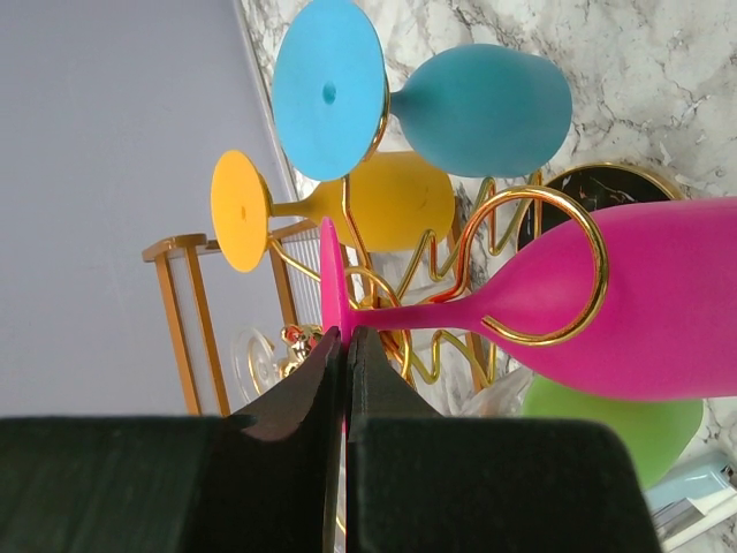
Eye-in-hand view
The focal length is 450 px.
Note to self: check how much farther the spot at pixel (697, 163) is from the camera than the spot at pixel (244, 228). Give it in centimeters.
6.5 cm
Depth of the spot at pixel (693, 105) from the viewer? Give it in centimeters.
34.5 cm
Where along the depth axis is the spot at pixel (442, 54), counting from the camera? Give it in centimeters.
25.2 cm
